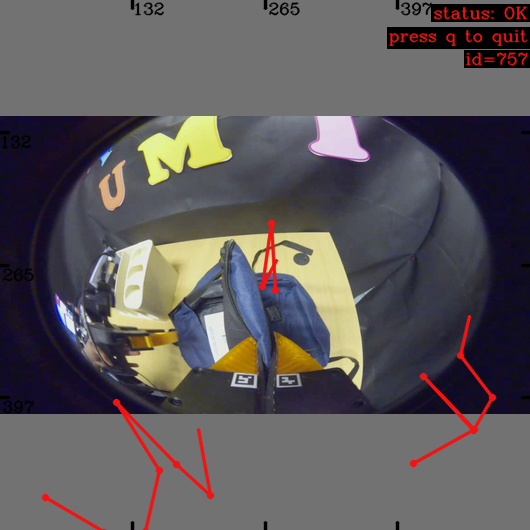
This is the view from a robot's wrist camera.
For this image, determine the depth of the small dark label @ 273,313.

0.355 m

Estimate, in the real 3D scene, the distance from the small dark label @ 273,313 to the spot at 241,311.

0.255 m

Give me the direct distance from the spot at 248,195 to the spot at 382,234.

0.545 m

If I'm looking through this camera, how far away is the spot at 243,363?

0.081 m

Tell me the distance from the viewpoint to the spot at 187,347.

0.336 m

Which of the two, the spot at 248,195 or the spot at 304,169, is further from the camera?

The spot at 248,195

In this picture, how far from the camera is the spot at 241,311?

0.119 m

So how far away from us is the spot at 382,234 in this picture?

0.486 m

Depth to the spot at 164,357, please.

0.330 m

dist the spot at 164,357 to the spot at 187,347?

0.139 m

